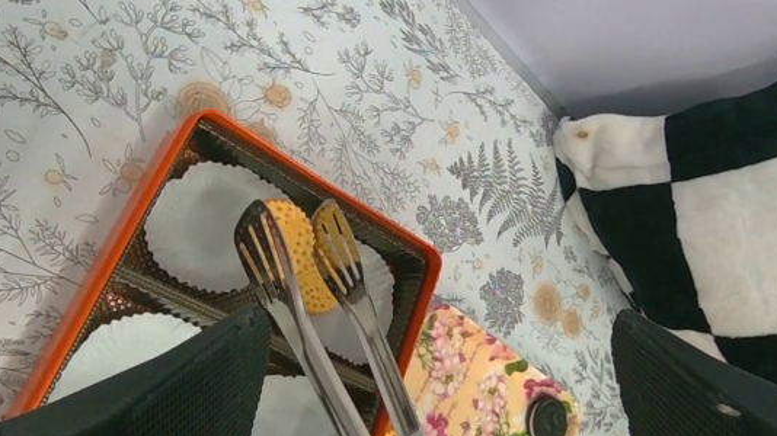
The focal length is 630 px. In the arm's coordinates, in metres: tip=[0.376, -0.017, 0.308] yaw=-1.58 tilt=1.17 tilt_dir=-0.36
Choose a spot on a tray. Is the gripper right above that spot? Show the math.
Tray: pixel (128, 287)
Going straight down, the gripper lands at: (138, 332)
Offset right in the picture ≈ -0.007 m
Offset up in the picture ≈ 0.027 m
Picture right, in the arm's axes = (cos(yaw), sin(yaw)) = (cos(-1.58), sin(-1.58)) = (-0.009, -1.000)
Picture up, in the arm's axes = (-sin(yaw), cos(yaw)) = (1.000, -0.009)
Move = offset right * picture right + offset up * picture up = -0.007 * (-0.009, -1.000) + 0.027 * (1.000, -0.009) = (0.027, 0.007) m
New position = tip + move = (0.376, -0.017) + (0.027, 0.007) = (0.403, -0.010) m
Length of the move = sqrt(0.027^2 + 0.007^2) = 0.028 m
Lined up (within 0.02 m)? 0.028 >= 0.02, so no
